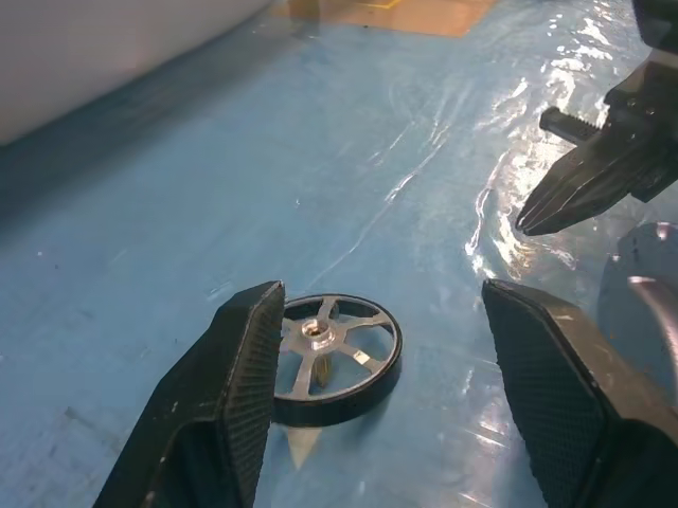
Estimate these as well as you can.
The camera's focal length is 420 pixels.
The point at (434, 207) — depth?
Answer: Estimated at 31.7 centimetres.
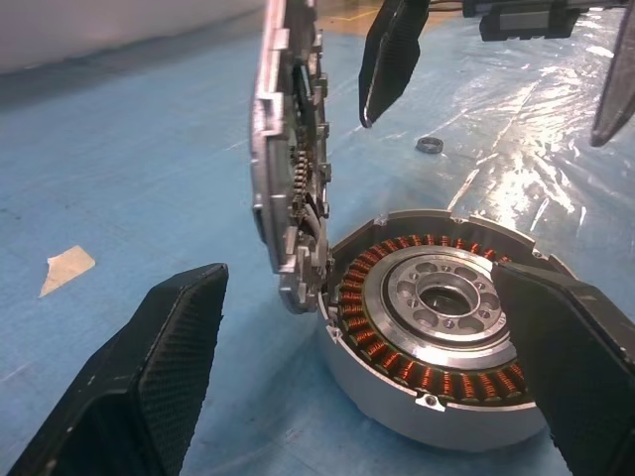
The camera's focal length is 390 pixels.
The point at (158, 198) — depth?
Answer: Estimated at 25.0 centimetres.
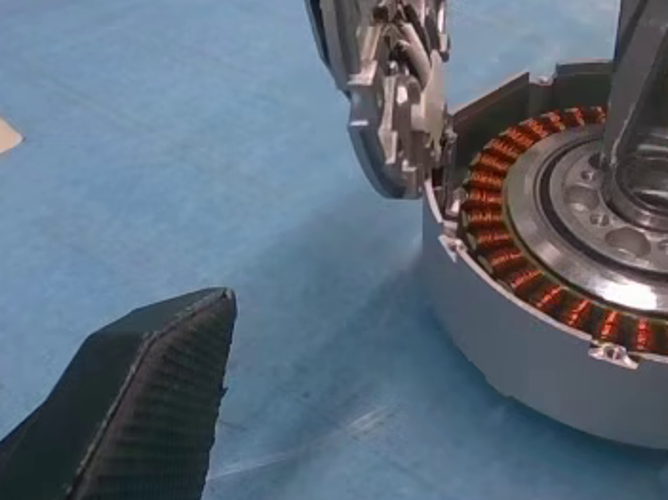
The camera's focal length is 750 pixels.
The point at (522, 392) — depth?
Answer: Estimated at 13.2 centimetres.
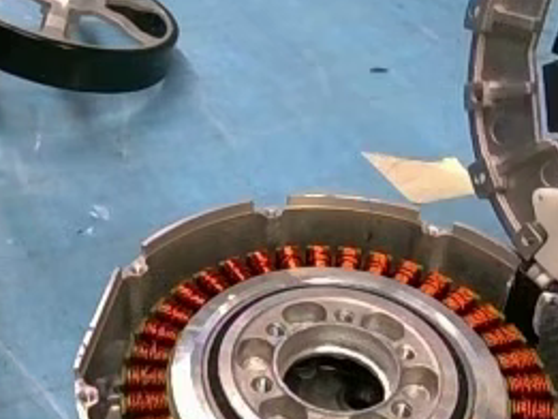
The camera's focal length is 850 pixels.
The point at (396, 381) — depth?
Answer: Estimated at 15.2 centimetres.
